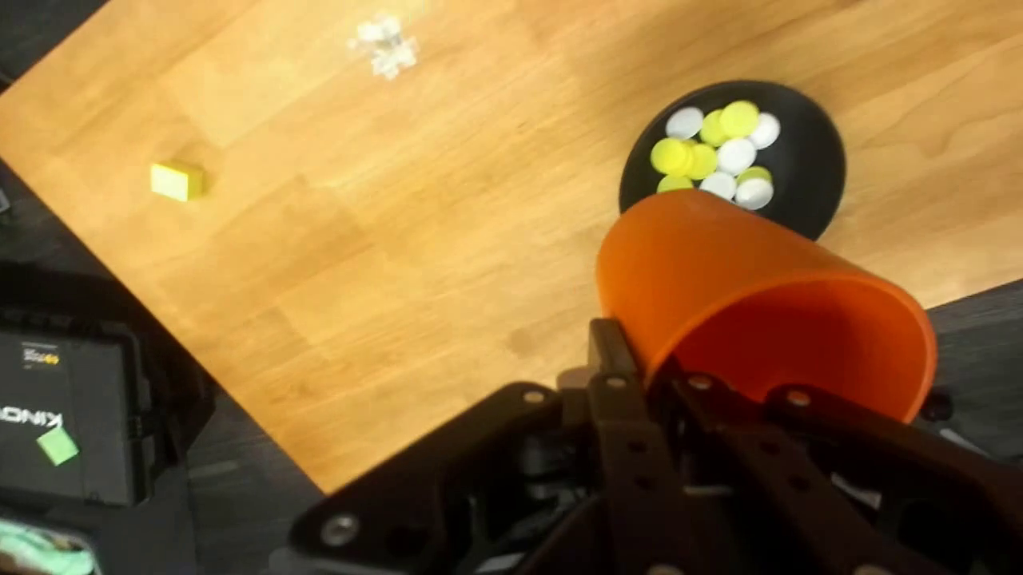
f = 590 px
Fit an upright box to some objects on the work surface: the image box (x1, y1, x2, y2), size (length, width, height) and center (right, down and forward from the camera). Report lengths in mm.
black bowl: [619, 81, 846, 240], [164, 110, 61], [179, -113, 478] mm
yellow block: [150, 161, 204, 202], [37, 34, 30], [-321, -108, 574] mm

